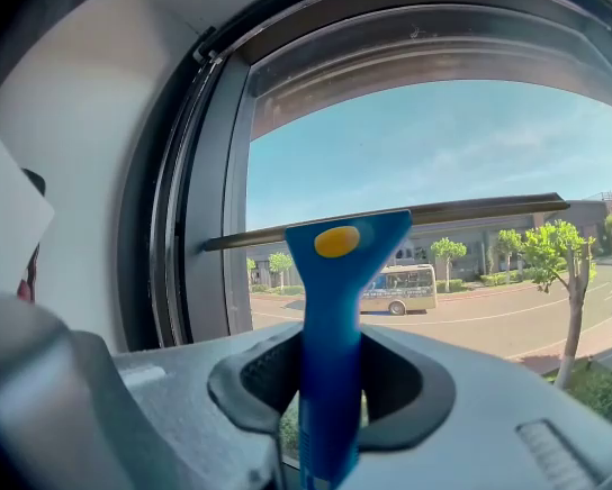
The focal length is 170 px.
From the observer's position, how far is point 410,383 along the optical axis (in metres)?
0.047

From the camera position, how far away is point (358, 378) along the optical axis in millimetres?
74

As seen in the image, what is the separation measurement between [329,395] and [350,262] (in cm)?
7.4

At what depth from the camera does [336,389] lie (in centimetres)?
7.1

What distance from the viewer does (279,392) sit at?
0.071 m

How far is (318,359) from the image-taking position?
0.261ft

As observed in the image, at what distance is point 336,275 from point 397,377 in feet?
0.200

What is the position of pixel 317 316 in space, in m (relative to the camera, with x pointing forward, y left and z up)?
(0.090, -0.006, -0.040)

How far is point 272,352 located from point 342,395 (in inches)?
1.70

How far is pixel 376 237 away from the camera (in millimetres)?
97

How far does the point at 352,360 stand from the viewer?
77mm

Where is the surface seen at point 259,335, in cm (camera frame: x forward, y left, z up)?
(8.1, 2.5, -4.6)

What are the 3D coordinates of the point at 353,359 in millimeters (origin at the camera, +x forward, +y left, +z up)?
(77, -24, -61)

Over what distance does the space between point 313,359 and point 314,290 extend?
0.124 ft

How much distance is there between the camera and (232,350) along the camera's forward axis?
0.214 feet

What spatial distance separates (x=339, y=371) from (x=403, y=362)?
1.37 inches

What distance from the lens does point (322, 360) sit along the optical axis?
0.258ft

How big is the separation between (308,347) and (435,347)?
0.063m
